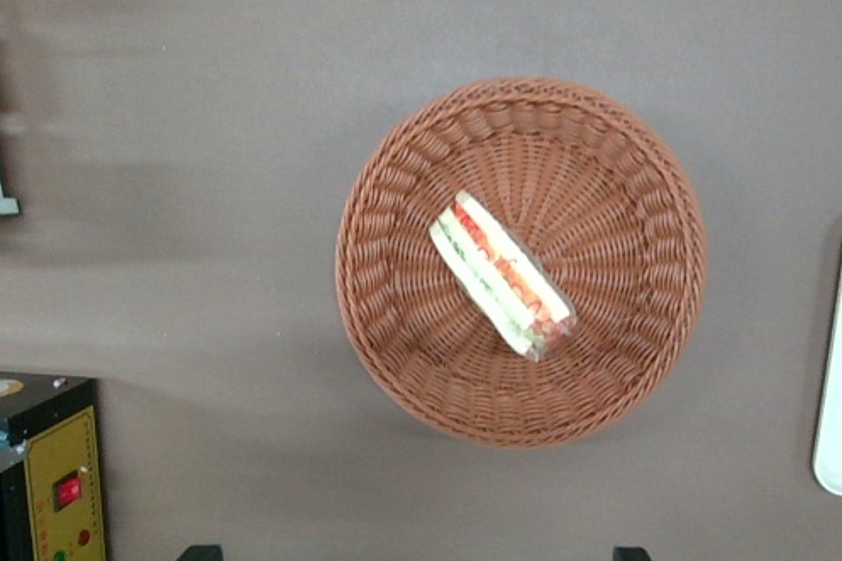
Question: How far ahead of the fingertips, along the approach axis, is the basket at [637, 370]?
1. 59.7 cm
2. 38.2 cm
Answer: 2

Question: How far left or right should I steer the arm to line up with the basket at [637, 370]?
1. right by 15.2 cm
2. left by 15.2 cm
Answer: 1

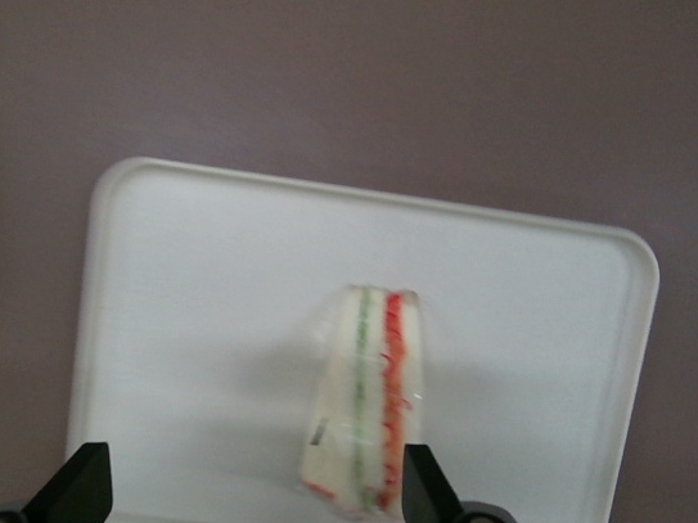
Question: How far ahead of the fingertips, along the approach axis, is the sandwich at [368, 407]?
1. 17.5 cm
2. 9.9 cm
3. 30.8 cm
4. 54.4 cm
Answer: 1

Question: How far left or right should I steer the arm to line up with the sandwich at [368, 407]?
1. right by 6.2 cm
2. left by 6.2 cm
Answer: 1

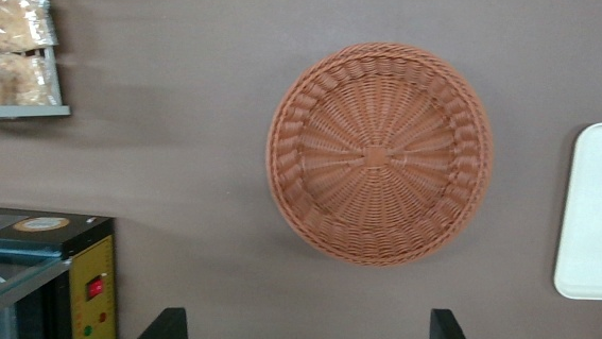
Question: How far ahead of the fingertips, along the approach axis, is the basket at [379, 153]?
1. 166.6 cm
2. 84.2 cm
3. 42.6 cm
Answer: 3

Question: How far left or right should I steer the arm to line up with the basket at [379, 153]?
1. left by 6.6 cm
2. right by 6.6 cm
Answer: 2

